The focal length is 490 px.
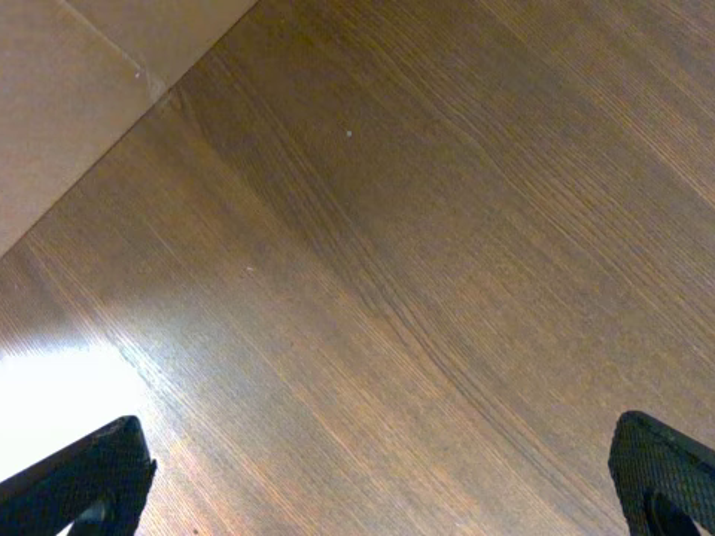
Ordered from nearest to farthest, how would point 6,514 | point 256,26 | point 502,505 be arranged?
point 6,514
point 502,505
point 256,26

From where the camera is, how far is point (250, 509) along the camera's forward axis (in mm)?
437

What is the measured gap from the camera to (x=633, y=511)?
8.5 centimetres

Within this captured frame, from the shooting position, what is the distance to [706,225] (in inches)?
15.72

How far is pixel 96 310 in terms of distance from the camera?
1.582ft

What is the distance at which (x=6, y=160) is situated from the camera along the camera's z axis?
42.9cm

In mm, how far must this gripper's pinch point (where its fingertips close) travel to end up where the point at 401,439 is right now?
348

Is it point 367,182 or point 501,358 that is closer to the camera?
point 501,358

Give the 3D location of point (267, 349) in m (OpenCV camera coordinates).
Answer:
(-0.082, 0.075, 0.450)

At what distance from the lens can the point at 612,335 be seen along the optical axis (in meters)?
0.40

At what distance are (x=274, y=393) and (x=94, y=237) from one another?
238 millimetres

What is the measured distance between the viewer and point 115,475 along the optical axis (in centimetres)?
8.5

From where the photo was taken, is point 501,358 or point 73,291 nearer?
point 501,358

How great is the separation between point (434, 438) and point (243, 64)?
1.308 feet

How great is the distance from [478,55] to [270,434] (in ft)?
1.31

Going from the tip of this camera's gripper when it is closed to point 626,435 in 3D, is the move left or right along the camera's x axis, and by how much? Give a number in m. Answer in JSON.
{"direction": "right", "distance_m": 0.046}

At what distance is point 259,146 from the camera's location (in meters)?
0.47

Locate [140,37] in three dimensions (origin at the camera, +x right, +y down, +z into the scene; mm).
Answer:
(-188, -200, 430)

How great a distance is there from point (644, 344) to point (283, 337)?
31.6cm

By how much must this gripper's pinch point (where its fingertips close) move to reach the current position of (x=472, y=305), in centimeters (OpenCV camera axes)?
(9.8, 0.0, 32.9)

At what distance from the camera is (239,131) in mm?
477

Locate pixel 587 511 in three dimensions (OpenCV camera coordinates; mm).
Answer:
(193, 204, 391)

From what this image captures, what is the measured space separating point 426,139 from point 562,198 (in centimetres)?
13.4

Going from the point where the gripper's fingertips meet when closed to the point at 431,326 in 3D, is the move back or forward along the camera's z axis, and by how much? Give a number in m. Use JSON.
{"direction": "forward", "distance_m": 0.333}

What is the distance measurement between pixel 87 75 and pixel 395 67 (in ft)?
0.89

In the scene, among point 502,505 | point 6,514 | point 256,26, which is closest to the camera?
point 6,514

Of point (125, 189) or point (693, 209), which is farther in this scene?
point (125, 189)
